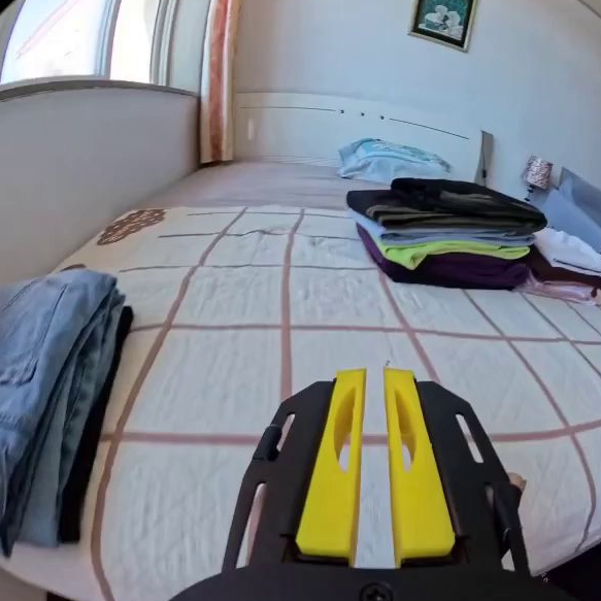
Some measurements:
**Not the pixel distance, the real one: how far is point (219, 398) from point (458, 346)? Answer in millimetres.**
344 mm

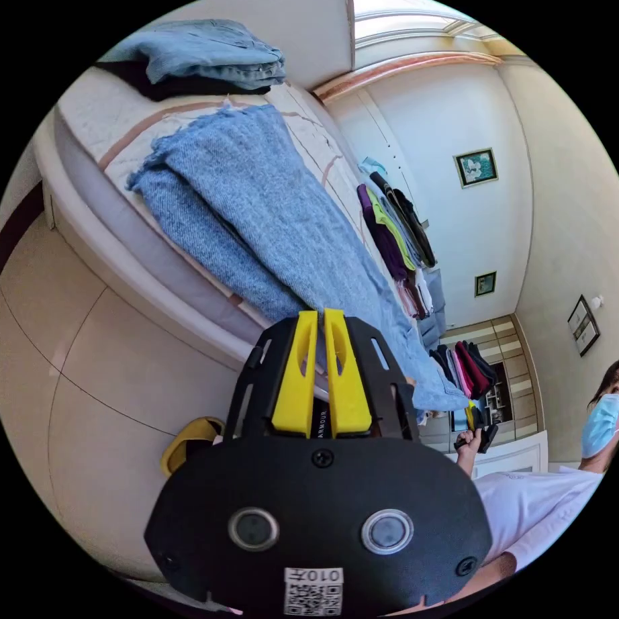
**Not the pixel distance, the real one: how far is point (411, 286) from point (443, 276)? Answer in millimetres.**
2680 mm

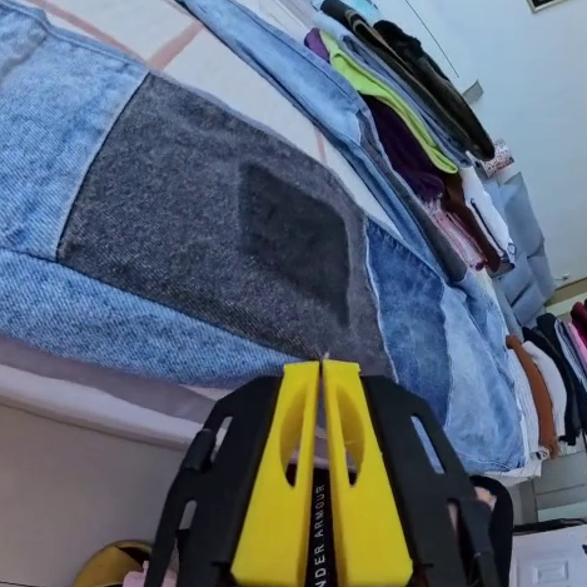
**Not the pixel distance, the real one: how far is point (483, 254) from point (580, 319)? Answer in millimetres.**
377 mm

